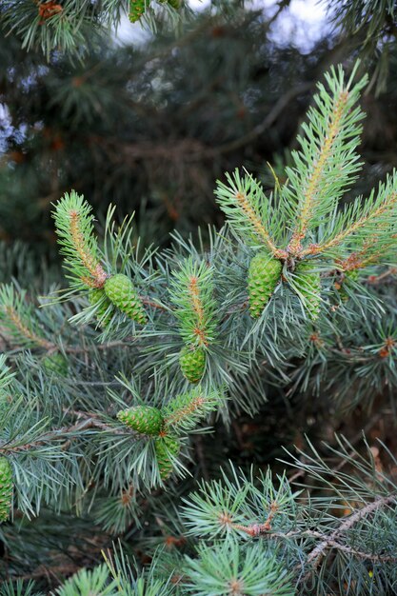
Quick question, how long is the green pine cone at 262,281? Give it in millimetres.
Maybe 44 millimetres.
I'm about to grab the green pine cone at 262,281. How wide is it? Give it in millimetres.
The green pine cone at 262,281: about 19 millimetres.
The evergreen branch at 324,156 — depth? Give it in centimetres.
56.3 centimetres from the camera.
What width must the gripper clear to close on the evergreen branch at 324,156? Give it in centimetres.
The evergreen branch at 324,156: about 4.2 centimetres.
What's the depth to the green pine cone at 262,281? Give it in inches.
It's roughly 23.8 inches from the lens.
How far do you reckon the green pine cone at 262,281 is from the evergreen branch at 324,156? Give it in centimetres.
I get 9.5 centimetres.
